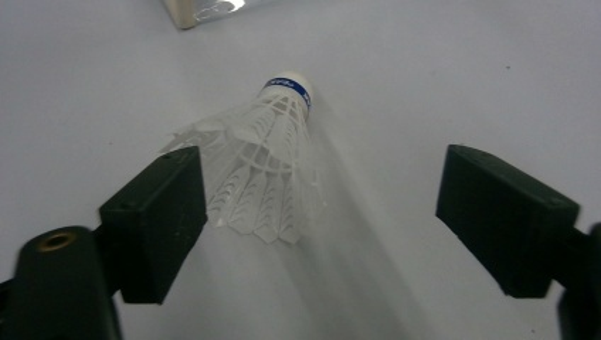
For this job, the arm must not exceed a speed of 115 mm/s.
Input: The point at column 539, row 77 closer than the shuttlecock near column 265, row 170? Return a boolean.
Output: false
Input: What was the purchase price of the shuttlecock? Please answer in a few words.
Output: Cannot be determined from the photo.
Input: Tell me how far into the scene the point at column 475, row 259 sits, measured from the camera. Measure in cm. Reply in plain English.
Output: From the viewpoint of this photo, the point at column 475, row 259 is 13.6 centimetres away.
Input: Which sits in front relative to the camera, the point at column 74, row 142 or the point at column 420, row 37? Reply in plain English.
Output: From the camera's viewpoint, the closer of the point at column 74, row 142 and the point at column 420, row 37 is the point at column 74, row 142.
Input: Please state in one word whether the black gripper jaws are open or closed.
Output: Open
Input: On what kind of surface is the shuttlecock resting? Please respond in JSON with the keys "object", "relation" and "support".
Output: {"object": "shuttlecock", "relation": "on", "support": "plain pale surface"}
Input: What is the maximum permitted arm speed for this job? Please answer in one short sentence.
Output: The maximum permitted arm speed is 115 mm/s.
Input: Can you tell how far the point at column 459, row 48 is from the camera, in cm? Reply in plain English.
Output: The z-distance from the camera to the point at column 459, row 48 is 19.3 centimetres.
